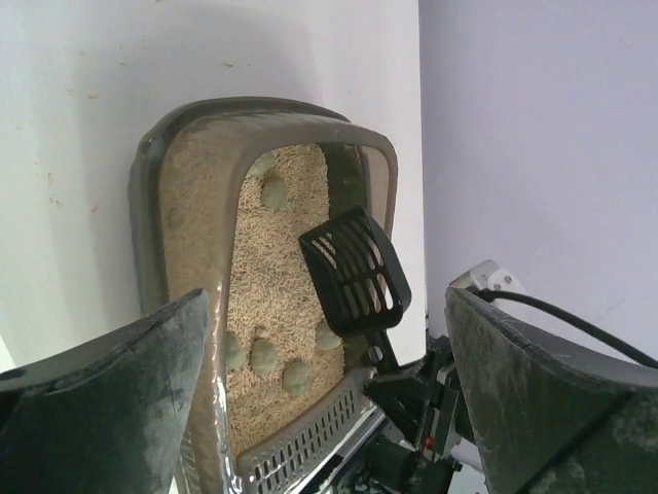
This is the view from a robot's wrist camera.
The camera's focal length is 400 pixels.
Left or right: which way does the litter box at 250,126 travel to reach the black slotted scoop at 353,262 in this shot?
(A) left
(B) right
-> B
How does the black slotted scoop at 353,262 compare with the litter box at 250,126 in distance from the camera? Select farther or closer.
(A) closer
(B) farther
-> B
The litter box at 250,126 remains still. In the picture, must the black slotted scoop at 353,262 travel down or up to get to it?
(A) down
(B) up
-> B
